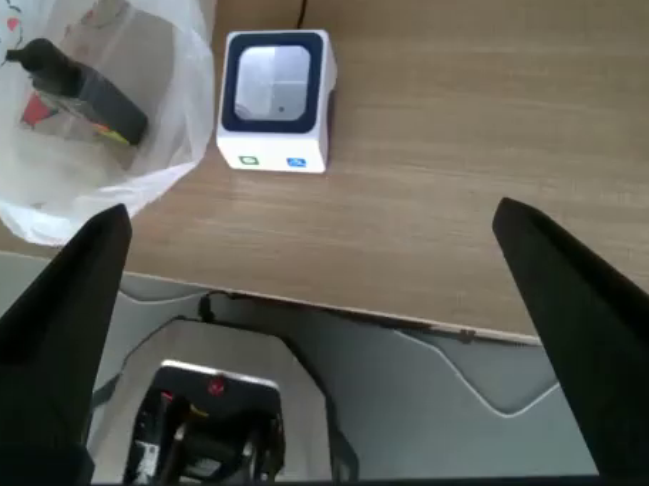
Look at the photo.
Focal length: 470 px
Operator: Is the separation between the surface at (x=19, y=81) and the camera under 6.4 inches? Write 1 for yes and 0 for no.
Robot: 0
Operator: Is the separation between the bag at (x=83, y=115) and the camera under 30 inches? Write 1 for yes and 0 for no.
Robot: 1
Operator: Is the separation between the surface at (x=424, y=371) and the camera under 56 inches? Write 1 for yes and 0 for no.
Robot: 1
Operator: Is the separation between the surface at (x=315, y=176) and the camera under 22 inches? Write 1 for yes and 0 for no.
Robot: 1
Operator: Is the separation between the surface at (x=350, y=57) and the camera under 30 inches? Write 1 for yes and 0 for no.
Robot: 1
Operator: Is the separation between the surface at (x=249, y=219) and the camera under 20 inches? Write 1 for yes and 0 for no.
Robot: 1
